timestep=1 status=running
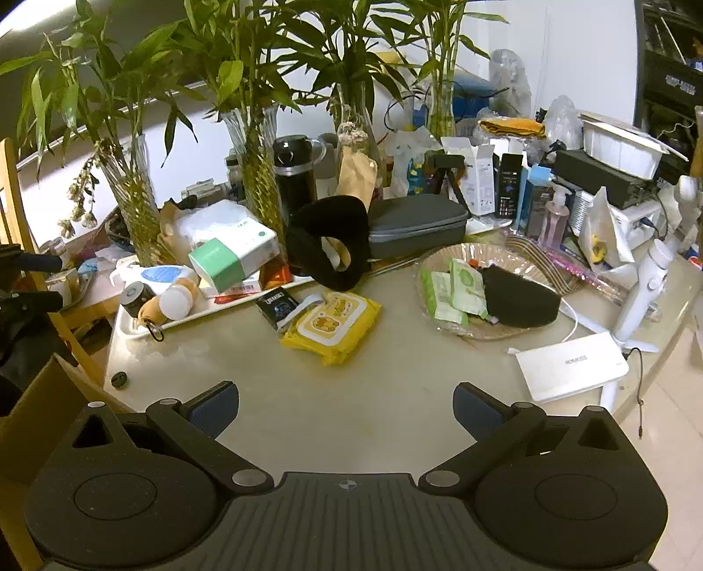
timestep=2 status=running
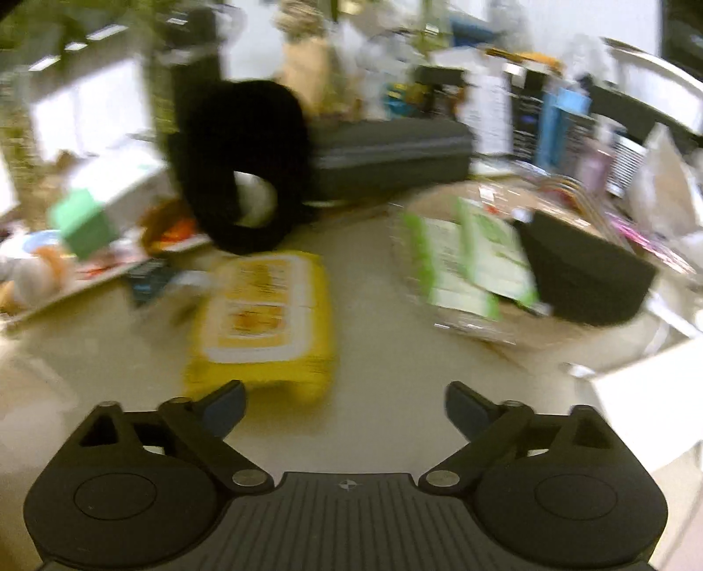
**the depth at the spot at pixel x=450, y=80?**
Along the camera's viewing axis, the spot at pixel x=450, y=80 is 39.3cm out.

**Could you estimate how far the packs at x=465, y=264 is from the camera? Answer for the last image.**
The distance between the lens and the packs at x=465, y=264 is 22.5cm.

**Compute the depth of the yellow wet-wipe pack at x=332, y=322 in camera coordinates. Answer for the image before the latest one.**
The yellow wet-wipe pack at x=332, y=322 appears at a camera distance of 44.1cm.

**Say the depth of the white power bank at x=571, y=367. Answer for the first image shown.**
The white power bank at x=571, y=367 lies at roughly 35.1cm from the camera.

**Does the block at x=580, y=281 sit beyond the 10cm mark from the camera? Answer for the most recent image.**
Yes

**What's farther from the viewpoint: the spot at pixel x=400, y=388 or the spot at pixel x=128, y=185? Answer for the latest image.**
Of the two, the spot at pixel x=400, y=388 and the spot at pixel x=128, y=185, the farther is the spot at pixel x=128, y=185.

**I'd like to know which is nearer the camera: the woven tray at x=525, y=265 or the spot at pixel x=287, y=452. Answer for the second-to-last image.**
Between the woven tray at x=525, y=265 and the spot at pixel x=287, y=452, the one that comes first in depth is the spot at pixel x=287, y=452.

